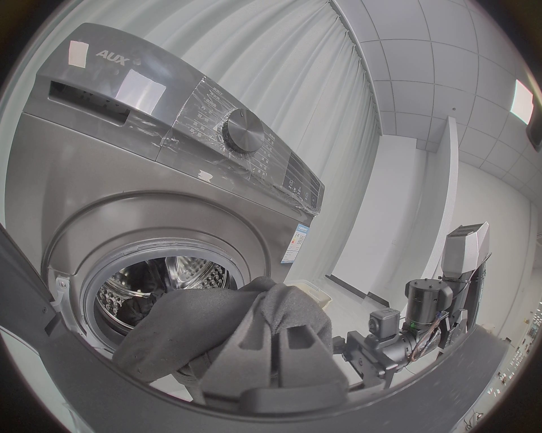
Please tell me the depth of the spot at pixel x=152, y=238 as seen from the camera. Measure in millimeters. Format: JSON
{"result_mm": 156}

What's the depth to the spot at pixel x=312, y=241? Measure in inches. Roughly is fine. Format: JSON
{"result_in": 53}

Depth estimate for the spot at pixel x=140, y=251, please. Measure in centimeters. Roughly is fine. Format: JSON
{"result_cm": 14}

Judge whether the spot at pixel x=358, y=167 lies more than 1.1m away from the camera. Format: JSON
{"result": true}

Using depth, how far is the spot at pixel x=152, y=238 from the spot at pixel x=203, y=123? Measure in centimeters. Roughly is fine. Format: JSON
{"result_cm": 16}

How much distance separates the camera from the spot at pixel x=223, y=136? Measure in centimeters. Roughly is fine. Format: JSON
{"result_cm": 16}

